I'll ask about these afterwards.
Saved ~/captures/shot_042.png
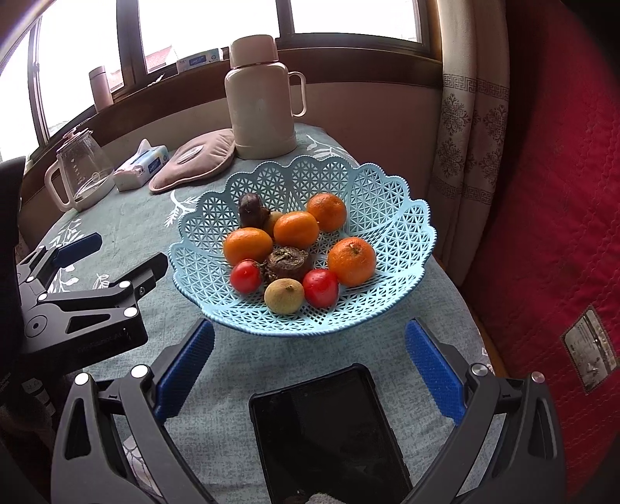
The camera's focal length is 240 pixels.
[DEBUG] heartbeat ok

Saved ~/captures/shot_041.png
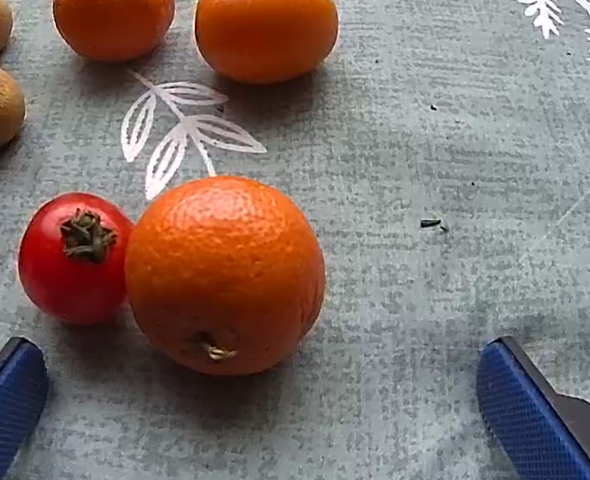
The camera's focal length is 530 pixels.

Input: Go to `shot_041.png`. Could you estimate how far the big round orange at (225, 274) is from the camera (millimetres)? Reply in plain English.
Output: 88 mm or so.
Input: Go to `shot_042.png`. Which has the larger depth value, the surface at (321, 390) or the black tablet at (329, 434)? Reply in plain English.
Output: Farther: the surface at (321, 390)
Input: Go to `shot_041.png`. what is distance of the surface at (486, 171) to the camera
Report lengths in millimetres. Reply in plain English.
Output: About 140 mm from the camera.
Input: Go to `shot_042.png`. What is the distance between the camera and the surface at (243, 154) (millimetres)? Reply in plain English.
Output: The surface at (243, 154) sits about 417 mm away.
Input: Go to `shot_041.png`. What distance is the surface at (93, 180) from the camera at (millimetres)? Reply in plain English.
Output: Approximately 136 mm.
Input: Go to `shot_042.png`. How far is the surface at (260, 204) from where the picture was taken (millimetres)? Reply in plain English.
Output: Its depth is about 218 mm.
